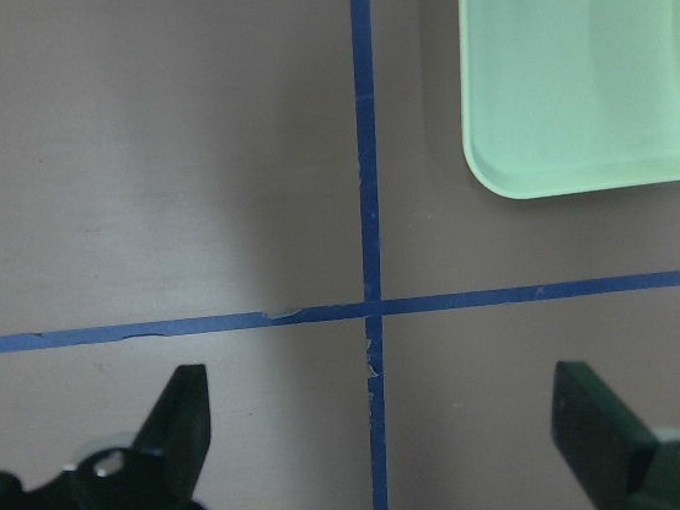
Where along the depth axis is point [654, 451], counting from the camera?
~10.7 cm.

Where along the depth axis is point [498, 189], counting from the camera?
~30.8 cm.

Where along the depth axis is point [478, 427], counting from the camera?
~37.5 cm.

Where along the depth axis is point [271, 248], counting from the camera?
~31.9 cm.

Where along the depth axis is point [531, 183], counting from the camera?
~31.6 cm.

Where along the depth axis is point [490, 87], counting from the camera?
~29.8 cm.

